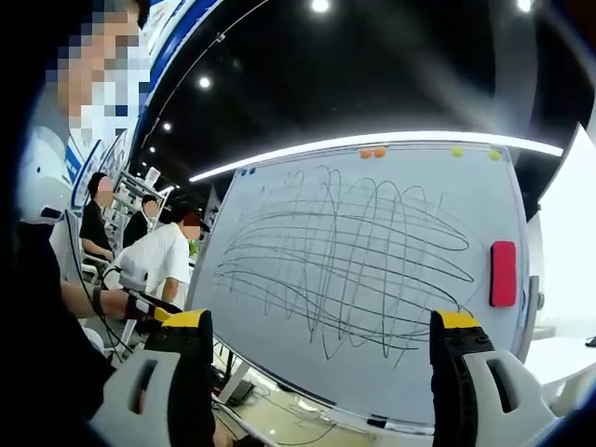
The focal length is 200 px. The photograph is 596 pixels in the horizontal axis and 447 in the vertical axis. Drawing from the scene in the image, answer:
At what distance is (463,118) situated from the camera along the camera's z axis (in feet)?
4.79

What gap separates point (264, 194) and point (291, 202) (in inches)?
4.49

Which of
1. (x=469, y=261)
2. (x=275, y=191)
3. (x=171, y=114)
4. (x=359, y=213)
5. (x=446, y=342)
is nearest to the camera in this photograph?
(x=446, y=342)

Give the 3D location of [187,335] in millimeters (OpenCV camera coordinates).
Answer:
(-60, 52, 67)

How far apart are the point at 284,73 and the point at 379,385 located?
2.54 m

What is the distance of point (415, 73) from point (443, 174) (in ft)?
5.88

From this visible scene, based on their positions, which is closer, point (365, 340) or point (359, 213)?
point (365, 340)

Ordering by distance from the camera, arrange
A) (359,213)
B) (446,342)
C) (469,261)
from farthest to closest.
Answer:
(359,213) → (469,261) → (446,342)

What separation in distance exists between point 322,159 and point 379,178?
0.18 meters

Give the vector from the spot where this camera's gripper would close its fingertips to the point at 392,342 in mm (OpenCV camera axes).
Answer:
(124, 148, 154)

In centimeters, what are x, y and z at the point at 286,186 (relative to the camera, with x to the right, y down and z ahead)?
(-8.3, -11.4, 55.6)

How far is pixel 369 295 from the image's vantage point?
1.108ft

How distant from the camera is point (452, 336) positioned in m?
0.07

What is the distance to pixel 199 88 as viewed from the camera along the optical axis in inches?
75.94

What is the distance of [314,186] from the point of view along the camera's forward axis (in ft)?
1.67

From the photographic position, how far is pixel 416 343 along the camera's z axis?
262mm

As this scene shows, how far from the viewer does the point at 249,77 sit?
5.938 ft

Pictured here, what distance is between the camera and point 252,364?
0.36m

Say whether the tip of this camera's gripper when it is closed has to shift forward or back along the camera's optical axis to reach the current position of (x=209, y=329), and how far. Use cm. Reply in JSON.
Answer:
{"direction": "back", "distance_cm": 3.9}

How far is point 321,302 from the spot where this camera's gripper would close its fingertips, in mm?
260

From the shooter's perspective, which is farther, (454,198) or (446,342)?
(454,198)

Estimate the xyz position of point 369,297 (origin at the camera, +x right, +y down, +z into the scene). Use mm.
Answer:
(99, 132, 336)

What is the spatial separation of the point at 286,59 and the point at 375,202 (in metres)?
2.15

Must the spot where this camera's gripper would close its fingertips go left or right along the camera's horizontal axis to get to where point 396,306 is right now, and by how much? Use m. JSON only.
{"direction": "right", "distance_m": 0.133}

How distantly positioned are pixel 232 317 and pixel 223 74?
2.73 metres

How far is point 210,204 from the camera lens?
72.89 inches

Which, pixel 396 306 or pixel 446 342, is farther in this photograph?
pixel 396 306
